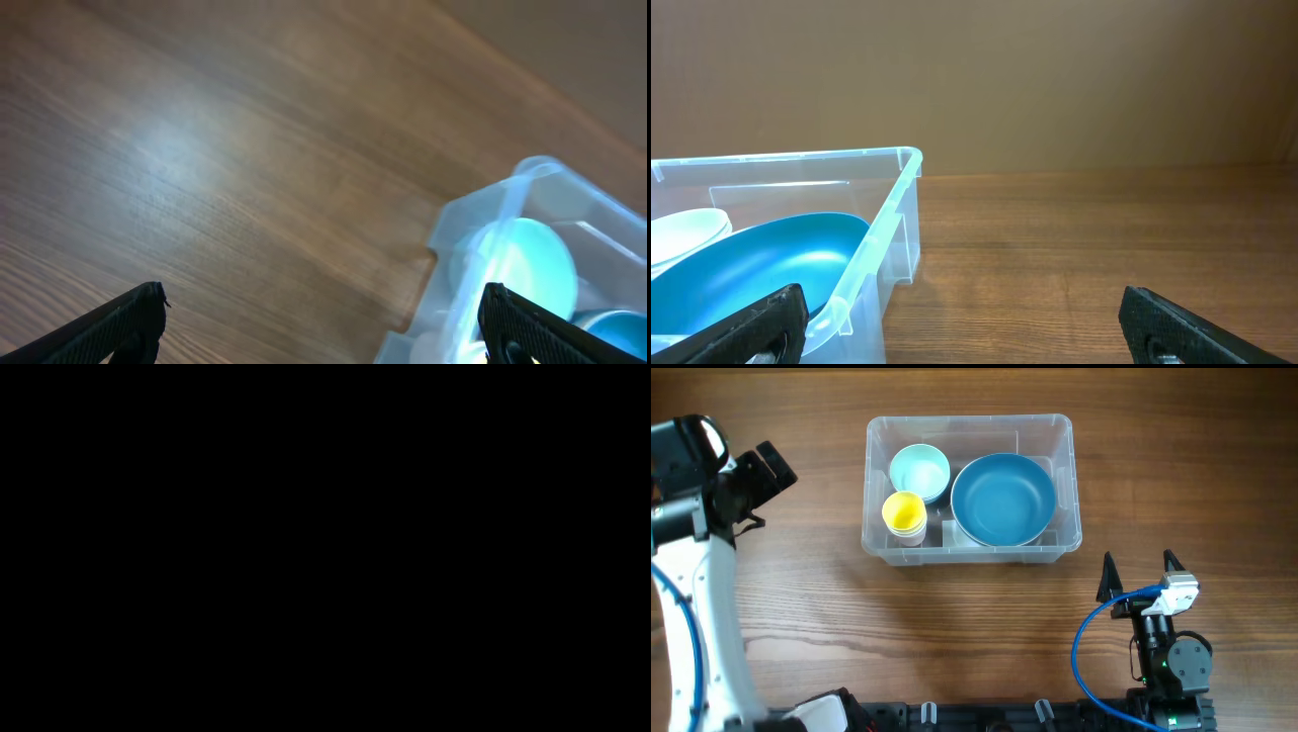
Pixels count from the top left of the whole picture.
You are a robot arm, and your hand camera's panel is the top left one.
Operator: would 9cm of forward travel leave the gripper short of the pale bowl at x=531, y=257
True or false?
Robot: true
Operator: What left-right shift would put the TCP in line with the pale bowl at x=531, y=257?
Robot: 23.1cm to the right
